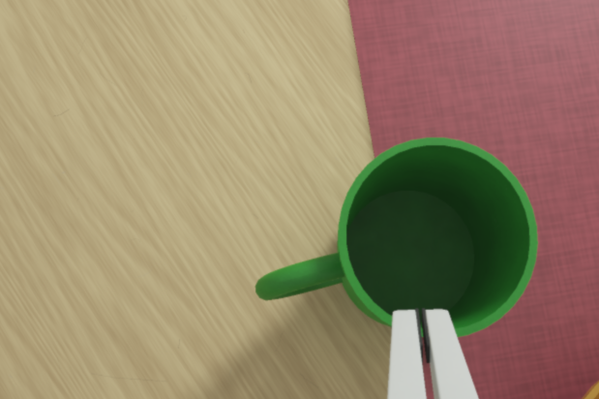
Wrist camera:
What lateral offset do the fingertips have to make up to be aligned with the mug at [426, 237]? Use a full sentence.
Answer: The side-to-side move that centers the gripper on the mug at [426, 237] is 16 mm to the right.
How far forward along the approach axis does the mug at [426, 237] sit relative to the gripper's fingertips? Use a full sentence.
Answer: To be level with the mug at [426, 237], the gripper must still advance 158 mm.
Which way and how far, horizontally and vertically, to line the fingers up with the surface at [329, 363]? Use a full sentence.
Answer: Getting the TCP in line with the surface at [329, 363] takes 34 mm to the left and 111 mm down.
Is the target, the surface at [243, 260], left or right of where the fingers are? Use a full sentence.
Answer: Relative to the end effector, the surface at [243, 260] falls on the left.
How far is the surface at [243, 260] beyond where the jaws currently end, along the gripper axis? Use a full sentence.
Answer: The approach-axis offset between the TCP and the surface at [243, 260] is 151 mm.
